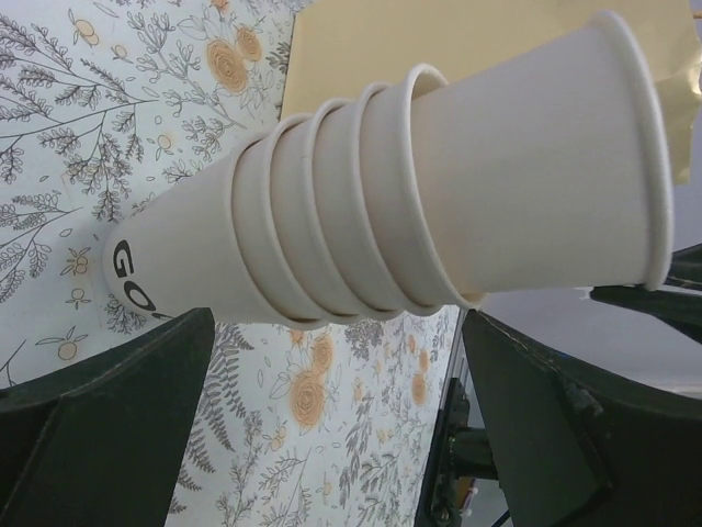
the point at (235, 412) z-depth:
11 inches.
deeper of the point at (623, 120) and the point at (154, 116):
The point at (154, 116).
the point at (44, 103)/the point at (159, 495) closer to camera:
The point at (159, 495).
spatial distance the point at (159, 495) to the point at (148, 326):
6 inches.
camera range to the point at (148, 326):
9 inches.
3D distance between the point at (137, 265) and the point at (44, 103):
4 inches.
